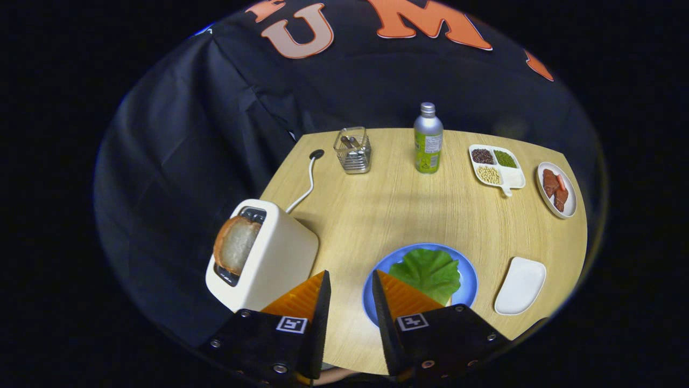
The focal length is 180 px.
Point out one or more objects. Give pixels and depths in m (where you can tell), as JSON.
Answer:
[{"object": "green leaf", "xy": [429, 271], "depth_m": 0.265}, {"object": "metal bottle", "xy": [428, 139], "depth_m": 0.311}, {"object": "small white tray", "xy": [520, 285]}, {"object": "clear holder", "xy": [353, 150]}, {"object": "round wooden table", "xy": [393, 210], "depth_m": 0.388}, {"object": "blue plate", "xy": [470, 275], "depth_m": 0.228}]

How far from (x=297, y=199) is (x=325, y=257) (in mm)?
222

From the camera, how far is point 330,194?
1.551ft

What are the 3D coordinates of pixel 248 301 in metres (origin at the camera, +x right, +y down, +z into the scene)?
(-0.147, 0.169, 0.187)

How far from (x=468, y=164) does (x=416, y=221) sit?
245 mm

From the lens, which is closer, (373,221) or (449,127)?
(373,221)

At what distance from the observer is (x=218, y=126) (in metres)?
0.624

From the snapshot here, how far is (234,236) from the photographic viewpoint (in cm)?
20.5

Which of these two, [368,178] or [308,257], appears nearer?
[308,257]

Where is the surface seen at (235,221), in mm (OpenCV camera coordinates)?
(-159, 32, 210)

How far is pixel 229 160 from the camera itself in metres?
0.719

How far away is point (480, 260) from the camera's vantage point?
0.838ft

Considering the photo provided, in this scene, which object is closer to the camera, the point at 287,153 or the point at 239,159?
the point at 239,159

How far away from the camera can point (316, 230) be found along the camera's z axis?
0.418m

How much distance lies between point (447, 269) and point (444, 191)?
8.25 inches

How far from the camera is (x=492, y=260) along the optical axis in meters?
0.244

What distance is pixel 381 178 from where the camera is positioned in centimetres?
45.0

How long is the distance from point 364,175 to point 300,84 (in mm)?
602
